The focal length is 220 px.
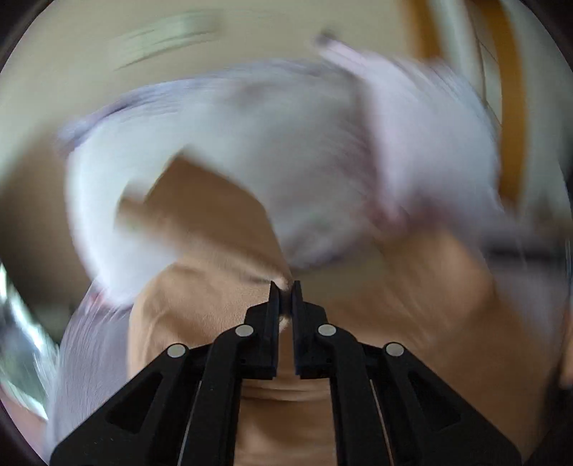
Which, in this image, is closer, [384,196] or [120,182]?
[120,182]

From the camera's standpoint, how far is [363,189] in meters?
0.31

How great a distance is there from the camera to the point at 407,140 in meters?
0.31

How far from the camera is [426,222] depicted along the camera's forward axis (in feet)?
1.16

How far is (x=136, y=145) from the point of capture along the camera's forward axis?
23.2 cm

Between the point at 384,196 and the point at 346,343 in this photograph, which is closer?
the point at 346,343

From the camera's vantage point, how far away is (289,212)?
0.28 m

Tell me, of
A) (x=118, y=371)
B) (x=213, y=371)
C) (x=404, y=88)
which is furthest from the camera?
(x=404, y=88)

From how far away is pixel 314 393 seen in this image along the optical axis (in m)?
0.15

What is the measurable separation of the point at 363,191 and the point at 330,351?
0.927 feet

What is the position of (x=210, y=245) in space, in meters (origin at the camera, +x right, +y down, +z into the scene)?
(-0.042, 0.005, 0.118)

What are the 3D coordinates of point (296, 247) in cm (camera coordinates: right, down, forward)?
(1.5, 1.7, 29.5)

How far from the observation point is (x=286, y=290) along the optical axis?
113mm

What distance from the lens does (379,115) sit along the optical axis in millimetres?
305

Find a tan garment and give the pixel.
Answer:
(222, 323)

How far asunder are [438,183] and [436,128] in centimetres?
10.2

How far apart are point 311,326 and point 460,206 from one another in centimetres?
45.4

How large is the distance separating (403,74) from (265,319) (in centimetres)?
44.3
